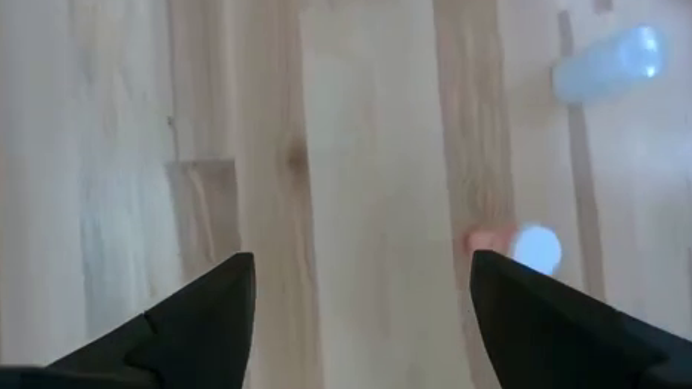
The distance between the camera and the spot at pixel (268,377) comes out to 28.0 centimeters.
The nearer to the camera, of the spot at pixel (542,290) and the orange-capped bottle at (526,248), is the spot at pixel (542,290).
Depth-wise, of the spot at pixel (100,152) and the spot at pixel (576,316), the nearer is the spot at pixel (576,316).
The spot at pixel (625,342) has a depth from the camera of 6.7 centimeters.
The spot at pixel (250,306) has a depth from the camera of 9.6 centimeters.
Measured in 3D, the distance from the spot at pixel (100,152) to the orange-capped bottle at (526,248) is 23.8 centimeters.
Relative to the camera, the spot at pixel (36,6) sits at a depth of 25.9 centimeters.
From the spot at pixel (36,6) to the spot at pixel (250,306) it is 25.9 centimeters.
